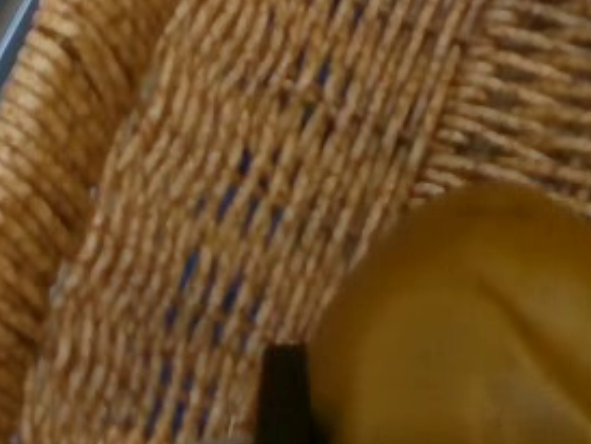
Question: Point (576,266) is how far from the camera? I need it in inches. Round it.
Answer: 6 inches

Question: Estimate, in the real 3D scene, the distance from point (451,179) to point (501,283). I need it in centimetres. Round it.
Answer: 8 centimetres

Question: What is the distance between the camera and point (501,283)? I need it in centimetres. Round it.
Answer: 16 centimetres

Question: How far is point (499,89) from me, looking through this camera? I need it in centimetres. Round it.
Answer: 24 centimetres

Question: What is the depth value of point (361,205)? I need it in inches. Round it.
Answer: 9 inches

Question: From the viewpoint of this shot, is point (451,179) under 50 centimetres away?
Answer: Yes

